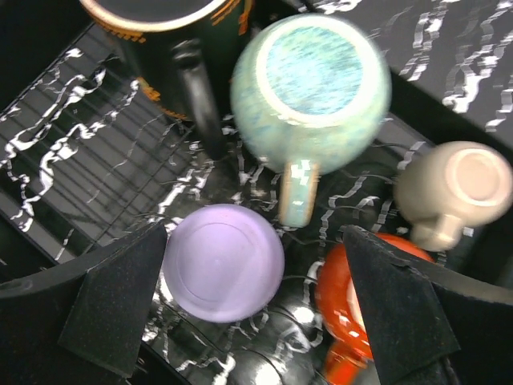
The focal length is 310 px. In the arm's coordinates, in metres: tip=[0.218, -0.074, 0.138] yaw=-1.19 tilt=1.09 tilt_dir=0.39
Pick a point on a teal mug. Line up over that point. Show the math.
Teal mug: pixel (310, 95)
Where the gripper would land: (253, 236)
Gap right in the image ~ 0.031 m
Gap up in the image ~ 0.083 m
Image right, in the arm's axes = (cos(yaw), sin(yaw)) = (cos(-1.19), sin(-1.19)) = (0.372, -0.928)
Image up, in the arm's axes = (-sin(yaw), cos(yaw)) = (0.928, 0.372)
Move = gap right * image right + gap up * image up = 0.031 * (0.372, -0.928) + 0.083 * (0.928, 0.372) = (0.089, 0.002) m
New position = tip + move = (0.218, -0.074) + (0.089, 0.002) = (0.307, -0.072) m
Length of the move = sqrt(0.089**2 + 0.002**2) = 0.089 m
Lined up to begin with (within 0.02 m)? 0.089 >= 0.02, so no
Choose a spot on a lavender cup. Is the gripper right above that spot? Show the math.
Lavender cup: pixel (223, 266)
Where the gripper would land: (253, 236)
Gap right in the image ~ -0.014 m
Gap up in the image ~ -0.014 m
Image right, in the arm's axes = (cos(yaw), sin(yaw)) = (cos(-1.19), sin(-1.19)) = (0.372, -0.928)
Image up, in the arm's axes = (-sin(yaw), cos(yaw)) = (0.928, 0.372)
Move = gap right * image right + gap up * image up = -0.014 * (0.372, -0.928) + (-0.014) * (0.928, 0.372) = (-0.018, 0.008) m
New position = tip + move = (0.218, -0.074) + (-0.018, 0.008) = (0.200, -0.066) m
Length of the move = sqrt((-0.018)**2 + 0.008**2) = 0.01970 m
Lined up (within 0.02 m)? 0.01970 < 0.02, so yes
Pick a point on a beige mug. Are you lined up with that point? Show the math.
Beige mug: pixel (453, 188)
Where the gripper would land: (253, 236)
Gap right in the image ~ 0.130 m
Gap up in the image ~ 0.037 m
Image right, in the arm's axes = (cos(yaw), sin(yaw)) = (cos(-1.19), sin(-1.19)) = (0.372, -0.928)
Image up, in the arm's axes = (-sin(yaw), cos(yaw)) = (0.928, 0.372)
Move = gap right * image right + gap up * image up = 0.130 * (0.372, -0.928) + 0.037 * (0.928, 0.372) = (0.083, -0.107) m
New position = tip + move = (0.218, -0.074) + (0.083, -0.107) = (0.301, -0.181) m
Length of the move = sqrt(0.083**2 + (-0.107)**2) = 0.135 m
Lined up (within 0.02 m)? 0.135 >= 0.02, so no
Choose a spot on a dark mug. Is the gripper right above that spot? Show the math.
Dark mug: pixel (182, 46)
Where the gripper would land: (253, 236)
Gap right in the image ~ -0.041 m
Gap up in the image ~ 0.105 m
Image right, in the arm's axes = (cos(yaw), sin(yaw)) = (cos(-1.19), sin(-1.19)) = (0.372, -0.928)
Image up, in the arm's axes = (-sin(yaw), cos(yaw)) = (0.928, 0.372)
Move = gap right * image right + gap up * image up = -0.041 * (0.372, -0.928) + 0.105 * (0.928, 0.372) = (0.082, 0.077) m
New position = tip + move = (0.218, -0.074) + (0.082, 0.077) = (0.300, 0.003) m
Length of the move = sqrt(0.082**2 + 0.077**2) = 0.112 m
Lined up (within 0.02 m)? 0.112 >= 0.02, so no
